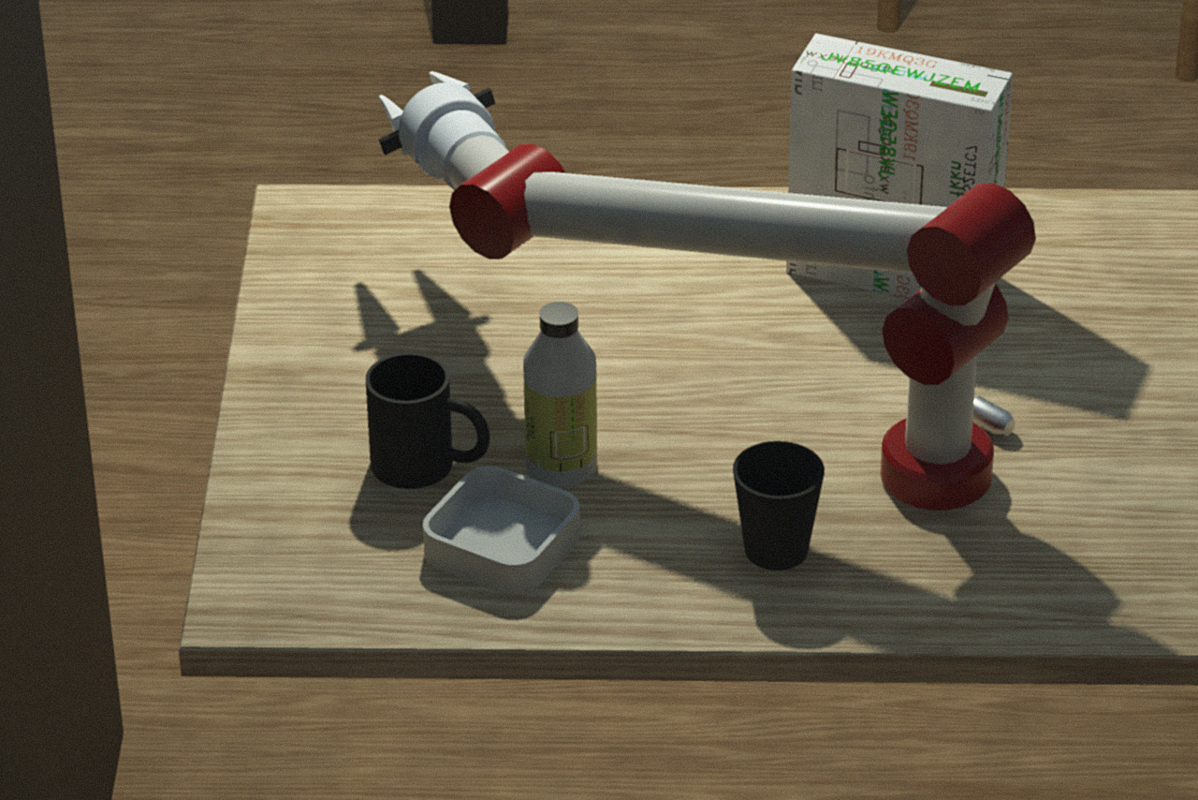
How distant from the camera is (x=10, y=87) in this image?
118.59 inches

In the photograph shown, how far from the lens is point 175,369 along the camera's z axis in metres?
4.122

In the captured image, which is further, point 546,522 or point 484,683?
point 484,683

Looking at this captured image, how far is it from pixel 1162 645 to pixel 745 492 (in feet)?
1.081

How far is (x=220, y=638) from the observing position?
2.763 metres

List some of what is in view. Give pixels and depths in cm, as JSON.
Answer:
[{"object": "plug", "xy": [992, 418], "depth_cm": 293.6}, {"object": "tray", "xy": [502, 530], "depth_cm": 285.5}]

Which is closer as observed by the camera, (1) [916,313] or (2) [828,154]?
(1) [916,313]

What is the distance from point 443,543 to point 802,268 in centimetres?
47.8

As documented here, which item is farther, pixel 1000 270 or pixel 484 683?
pixel 484 683

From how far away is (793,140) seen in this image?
9.986 ft

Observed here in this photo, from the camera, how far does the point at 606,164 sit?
14.559ft

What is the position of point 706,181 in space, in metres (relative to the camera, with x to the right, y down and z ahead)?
(0.127, -0.260, 4.408)

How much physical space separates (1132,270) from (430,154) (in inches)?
23.97

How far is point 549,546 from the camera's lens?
2.804m

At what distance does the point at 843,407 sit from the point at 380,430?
0.381 m

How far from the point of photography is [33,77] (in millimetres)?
3116

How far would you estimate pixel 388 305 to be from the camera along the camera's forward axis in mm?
3093

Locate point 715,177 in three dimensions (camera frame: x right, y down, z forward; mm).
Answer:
(139, -265, 4414)
